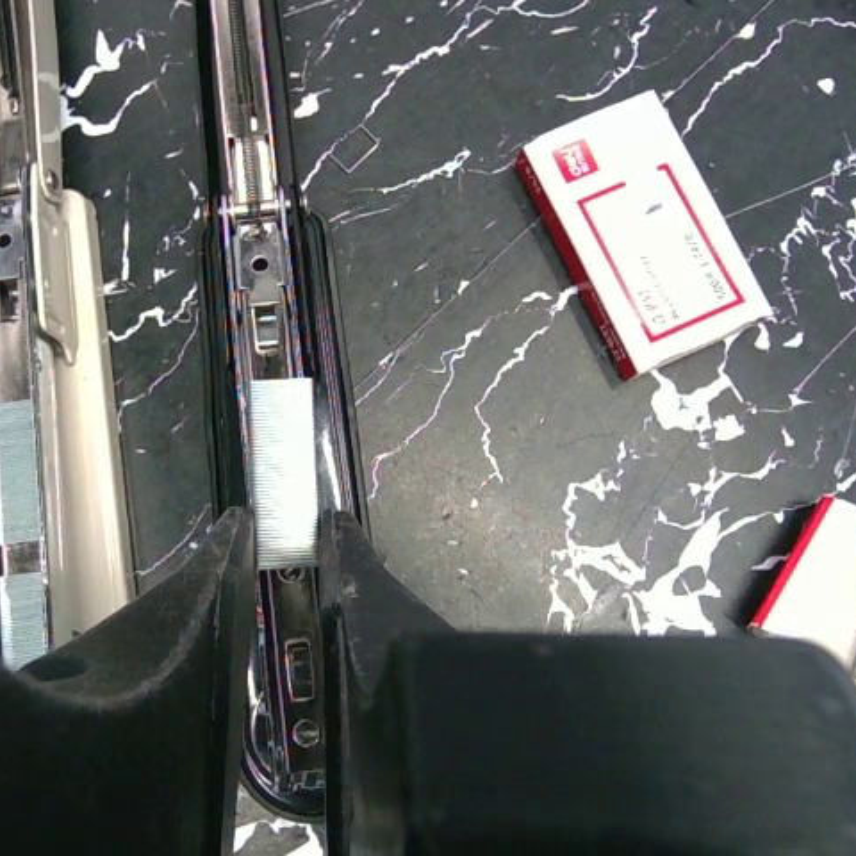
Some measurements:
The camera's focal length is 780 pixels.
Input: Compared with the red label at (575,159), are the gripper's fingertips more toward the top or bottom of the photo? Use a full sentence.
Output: The gripper's fingertips are closer to the bottom edge than the red label at (575,159).
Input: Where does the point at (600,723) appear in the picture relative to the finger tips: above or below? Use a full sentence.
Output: The point at (600,723) appears below the finger tips in the picture.
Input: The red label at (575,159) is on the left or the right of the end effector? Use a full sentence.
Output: To grasp the red label at (575,159), the jaws have to slide right.
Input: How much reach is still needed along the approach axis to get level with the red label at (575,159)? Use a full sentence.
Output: Moving straight along its axis, the tool tip reaches the level of the red label at (575,159) after 10.3 cm.
